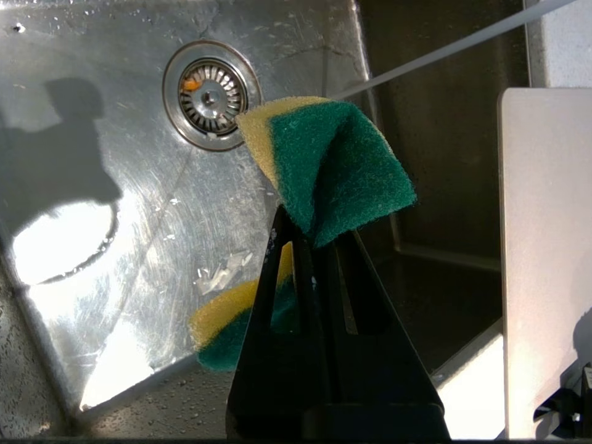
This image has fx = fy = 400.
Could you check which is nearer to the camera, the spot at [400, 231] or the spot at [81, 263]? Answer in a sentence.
The spot at [81, 263] sits closer.
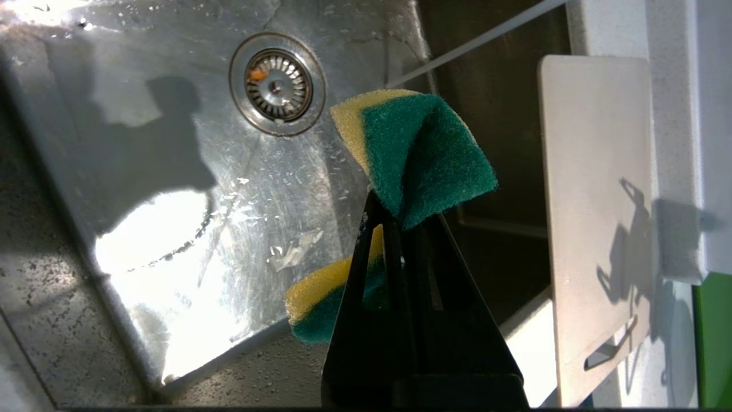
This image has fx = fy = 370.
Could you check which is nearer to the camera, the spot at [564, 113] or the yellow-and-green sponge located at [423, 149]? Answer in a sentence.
The yellow-and-green sponge located at [423, 149] sits closer.
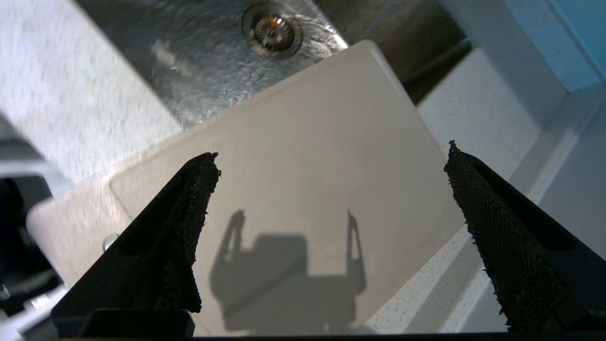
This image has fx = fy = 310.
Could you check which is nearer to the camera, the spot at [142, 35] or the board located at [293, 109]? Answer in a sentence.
The board located at [293, 109] sits closer.
